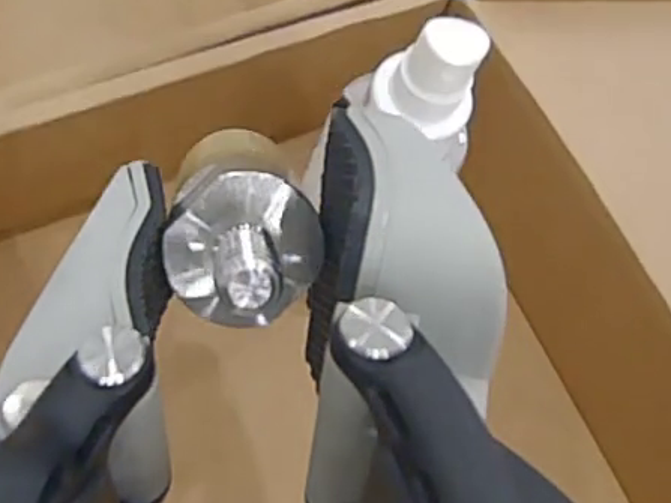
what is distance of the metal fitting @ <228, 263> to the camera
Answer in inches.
It's roughly 4.4 inches from the lens.
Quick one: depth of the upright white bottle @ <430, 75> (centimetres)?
The camera is 16.5 centimetres from the upright white bottle @ <430, 75>.
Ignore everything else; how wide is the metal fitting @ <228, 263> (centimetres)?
I'd estimate 2.5 centimetres.
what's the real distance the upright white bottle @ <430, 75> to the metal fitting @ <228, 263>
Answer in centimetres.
Close to 7.7 centimetres.
